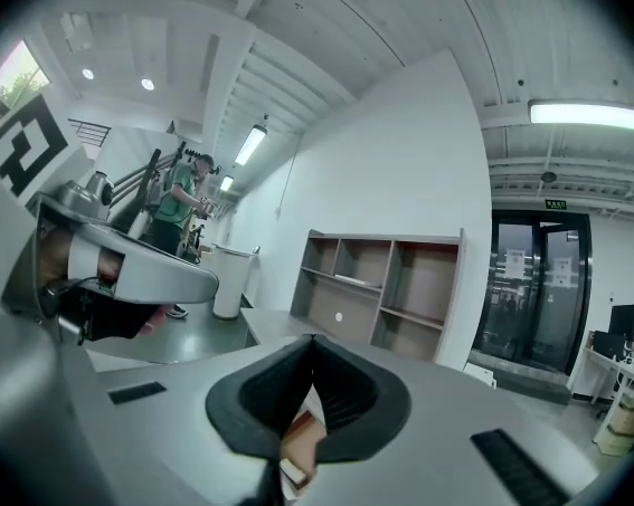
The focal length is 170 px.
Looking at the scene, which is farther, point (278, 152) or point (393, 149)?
point (278, 152)

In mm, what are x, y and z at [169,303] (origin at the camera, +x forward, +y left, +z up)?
(87, 97, -33)

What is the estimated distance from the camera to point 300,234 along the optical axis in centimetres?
149.9

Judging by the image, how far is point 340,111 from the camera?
4.851 feet

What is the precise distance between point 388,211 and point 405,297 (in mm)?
450

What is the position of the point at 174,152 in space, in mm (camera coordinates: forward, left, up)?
(3729, 4291, 3073)

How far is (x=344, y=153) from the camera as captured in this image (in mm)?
1258

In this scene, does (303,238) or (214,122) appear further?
(214,122)

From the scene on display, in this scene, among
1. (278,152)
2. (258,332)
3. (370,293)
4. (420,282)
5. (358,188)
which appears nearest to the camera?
(420,282)

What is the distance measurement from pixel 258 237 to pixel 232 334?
1.37m

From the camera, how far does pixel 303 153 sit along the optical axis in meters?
1.87

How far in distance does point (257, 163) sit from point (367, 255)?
10.770 feet

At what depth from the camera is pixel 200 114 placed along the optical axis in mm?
3345

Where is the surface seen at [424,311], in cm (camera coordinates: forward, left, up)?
(60.3, -43.6, -23.5)

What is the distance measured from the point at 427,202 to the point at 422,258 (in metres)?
0.27

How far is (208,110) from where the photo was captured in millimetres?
1575

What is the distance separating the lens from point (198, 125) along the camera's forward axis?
12.389 ft

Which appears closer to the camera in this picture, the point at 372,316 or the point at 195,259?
the point at 372,316

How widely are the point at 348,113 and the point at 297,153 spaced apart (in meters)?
0.84

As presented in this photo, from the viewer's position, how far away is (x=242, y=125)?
209.5 centimetres

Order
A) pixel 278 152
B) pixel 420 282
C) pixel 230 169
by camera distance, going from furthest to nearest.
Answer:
1. pixel 230 169
2. pixel 278 152
3. pixel 420 282

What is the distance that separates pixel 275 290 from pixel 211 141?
2762 mm

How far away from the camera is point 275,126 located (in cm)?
207.9
